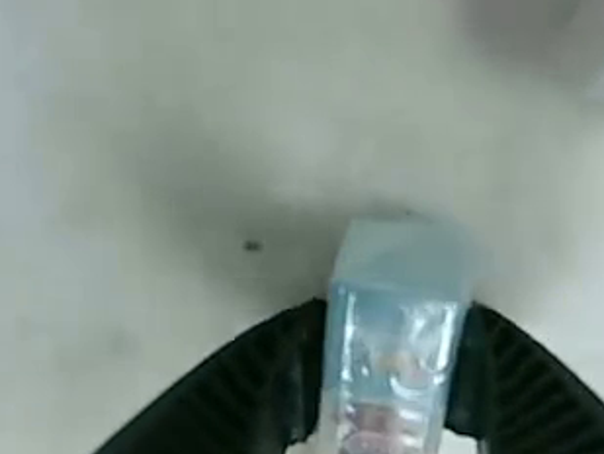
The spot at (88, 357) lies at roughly 0.13 meters from the camera.
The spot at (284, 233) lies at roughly 0.12 meters from the camera.
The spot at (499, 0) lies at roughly 0.10 meters from the camera.
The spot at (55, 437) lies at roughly 0.14 meters from the camera.
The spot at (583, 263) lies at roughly 0.12 meters from the camera.
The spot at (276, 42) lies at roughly 0.11 meters from the camera.
